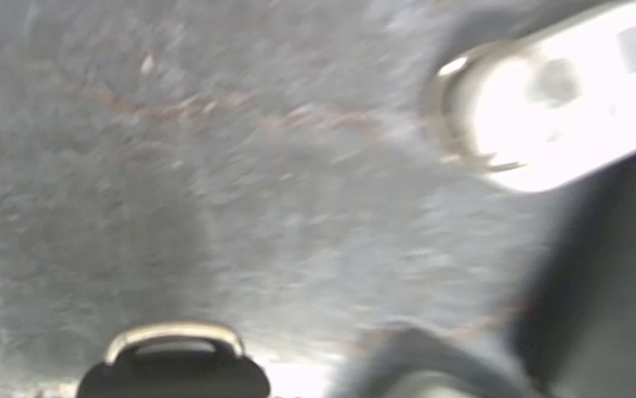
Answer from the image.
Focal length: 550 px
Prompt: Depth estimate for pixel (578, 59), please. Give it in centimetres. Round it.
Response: about 14 cm

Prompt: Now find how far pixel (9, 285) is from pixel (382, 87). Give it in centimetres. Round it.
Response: about 9 cm

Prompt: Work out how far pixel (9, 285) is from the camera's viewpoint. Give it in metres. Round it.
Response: about 0.11 m

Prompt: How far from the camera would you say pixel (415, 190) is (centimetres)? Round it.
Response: about 14 cm

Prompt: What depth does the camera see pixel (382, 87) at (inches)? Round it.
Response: about 5 in

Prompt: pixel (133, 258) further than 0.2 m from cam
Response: no

